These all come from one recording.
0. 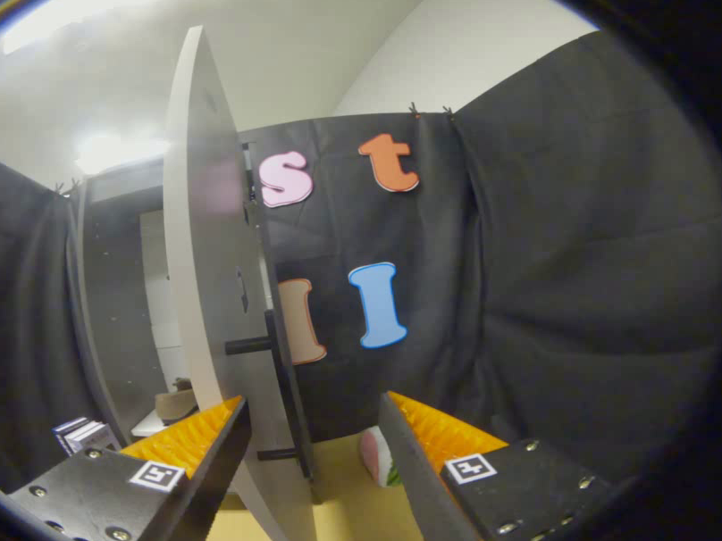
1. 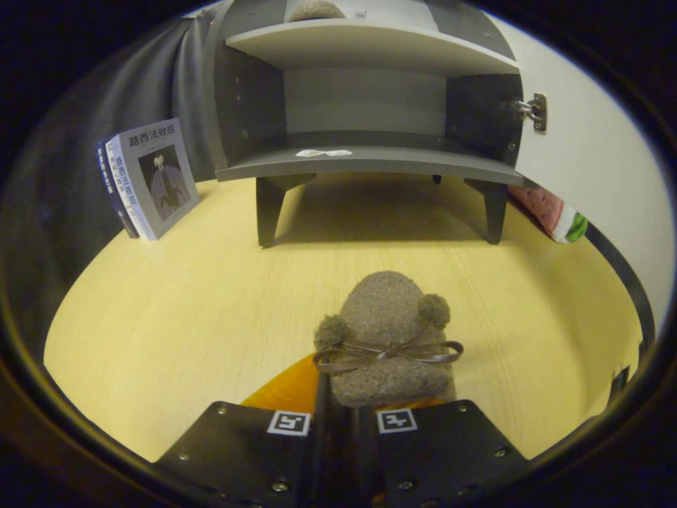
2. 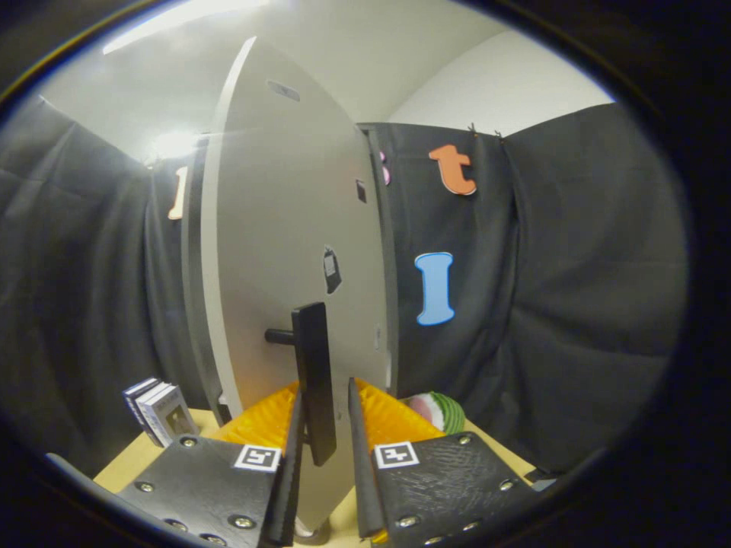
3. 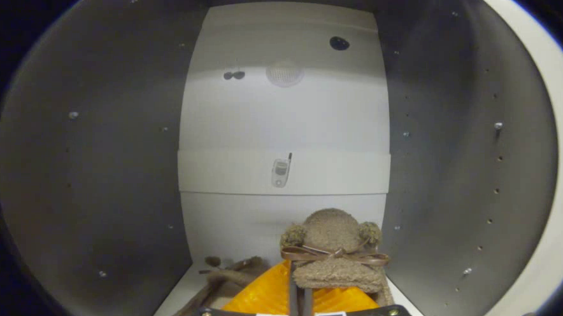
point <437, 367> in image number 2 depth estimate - 36 inches
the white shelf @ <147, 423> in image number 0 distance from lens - 16 inches
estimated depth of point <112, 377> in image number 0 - 15 inches
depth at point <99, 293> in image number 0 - 16 inches
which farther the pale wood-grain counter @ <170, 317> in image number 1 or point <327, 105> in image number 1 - point <327, 105> in image number 1
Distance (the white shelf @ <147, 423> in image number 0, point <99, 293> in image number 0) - 13 inches
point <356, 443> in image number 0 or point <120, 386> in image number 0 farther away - point <356, 443> in image number 0
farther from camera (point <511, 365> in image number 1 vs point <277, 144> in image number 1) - point <277, 144> in image number 1
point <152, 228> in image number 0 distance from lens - 26 inches
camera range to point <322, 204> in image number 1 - 16 inches
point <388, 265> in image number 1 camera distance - 11 inches
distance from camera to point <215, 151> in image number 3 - 12 inches
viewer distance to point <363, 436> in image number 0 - 30 inches
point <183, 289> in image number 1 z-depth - 9 inches
